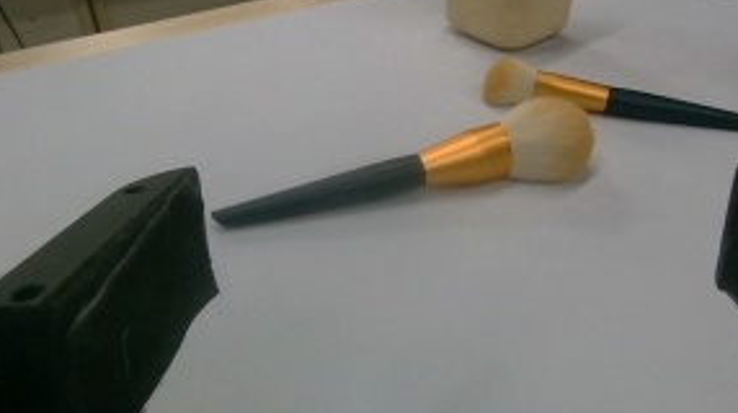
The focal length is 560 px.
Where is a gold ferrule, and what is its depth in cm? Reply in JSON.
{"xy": [470, 158], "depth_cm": 27.5}
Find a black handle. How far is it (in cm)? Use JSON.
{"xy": [390, 176], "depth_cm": 26.8}
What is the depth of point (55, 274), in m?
0.062
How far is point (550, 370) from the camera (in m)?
0.200
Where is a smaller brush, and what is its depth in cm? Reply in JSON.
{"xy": [514, 81], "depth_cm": 35.0}
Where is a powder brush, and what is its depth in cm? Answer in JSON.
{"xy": [535, 145], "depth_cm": 27.7}
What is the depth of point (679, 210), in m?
0.277
